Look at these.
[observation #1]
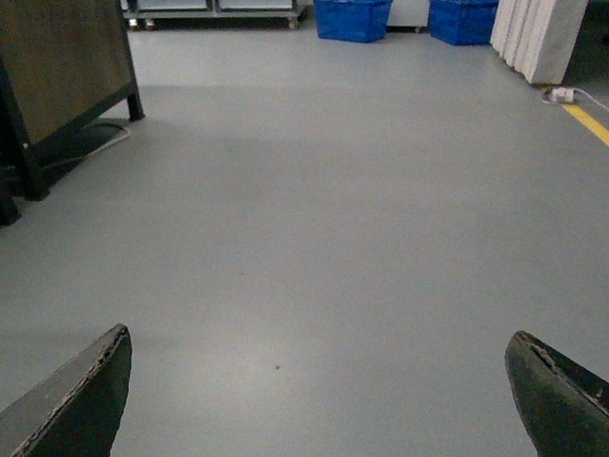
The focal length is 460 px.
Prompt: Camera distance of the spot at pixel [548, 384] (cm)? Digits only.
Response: 8.6

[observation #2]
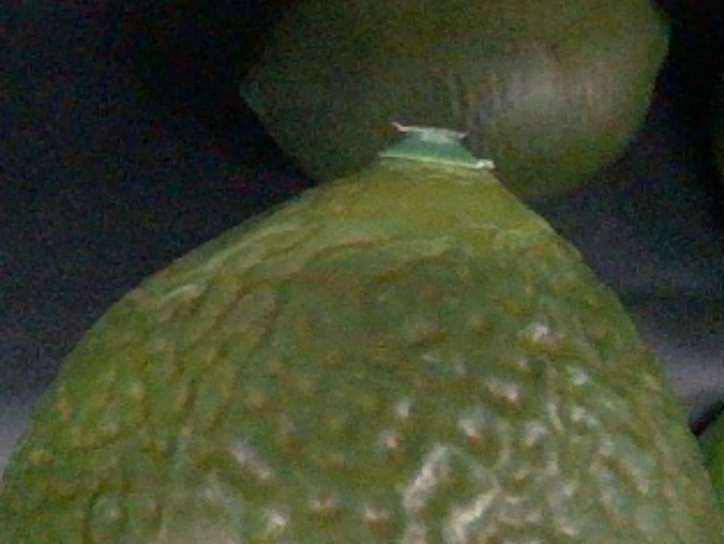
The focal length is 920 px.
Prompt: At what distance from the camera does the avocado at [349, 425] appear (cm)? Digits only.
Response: 5.9

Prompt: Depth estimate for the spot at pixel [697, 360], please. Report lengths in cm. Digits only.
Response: 24.1

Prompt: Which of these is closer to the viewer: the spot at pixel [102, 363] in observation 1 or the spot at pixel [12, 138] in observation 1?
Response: spot at pixel [102, 363] in observation 1

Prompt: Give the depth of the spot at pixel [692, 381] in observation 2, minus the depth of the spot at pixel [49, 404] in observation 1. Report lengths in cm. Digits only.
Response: 17.0

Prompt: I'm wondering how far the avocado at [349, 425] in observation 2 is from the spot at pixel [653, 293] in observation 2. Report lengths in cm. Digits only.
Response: 19.6

